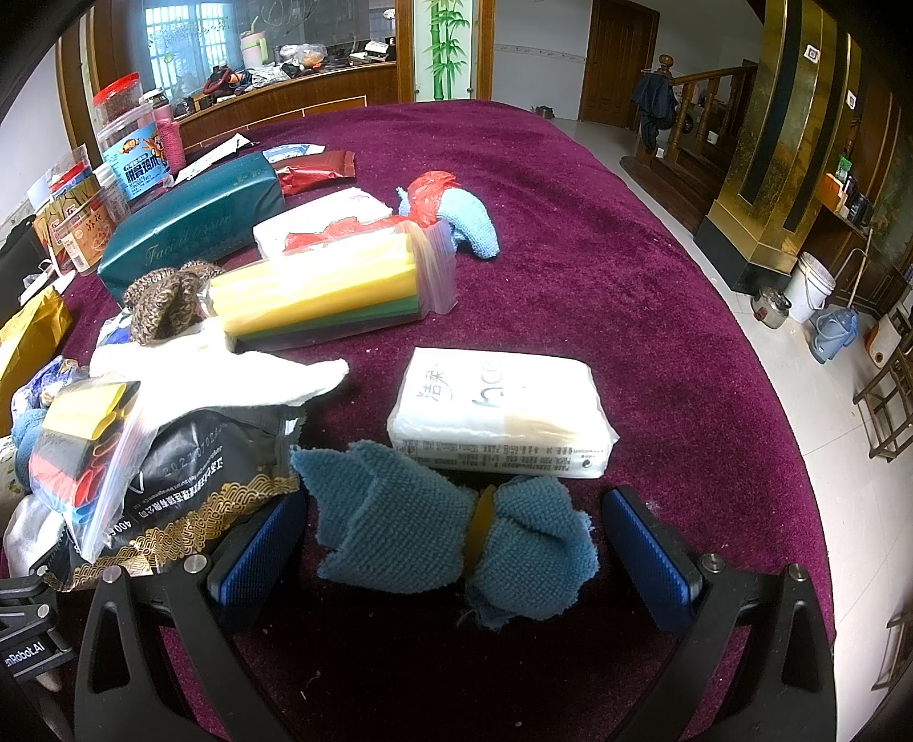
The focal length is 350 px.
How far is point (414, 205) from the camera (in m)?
0.184
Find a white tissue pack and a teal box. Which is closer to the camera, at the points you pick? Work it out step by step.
White tissue pack: at (471, 410), depth: about 10.3 cm
Teal box: at (207, 217), depth: about 16.6 cm
Depths: 10.3 < 16.6
Closer to the camera: white tissue pack
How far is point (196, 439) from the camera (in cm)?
8.0
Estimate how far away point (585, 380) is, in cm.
11.4
